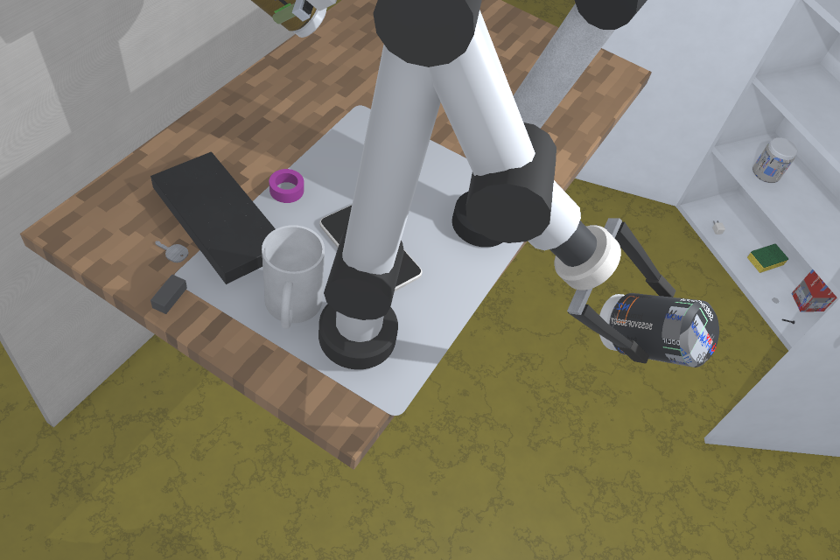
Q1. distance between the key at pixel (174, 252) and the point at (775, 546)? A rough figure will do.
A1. 149 cm

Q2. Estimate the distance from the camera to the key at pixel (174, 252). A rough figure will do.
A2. 102 cm

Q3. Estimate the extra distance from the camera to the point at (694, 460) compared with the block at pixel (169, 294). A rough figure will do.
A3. 89 cm

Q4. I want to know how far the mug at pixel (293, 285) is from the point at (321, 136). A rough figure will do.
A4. 36 cm

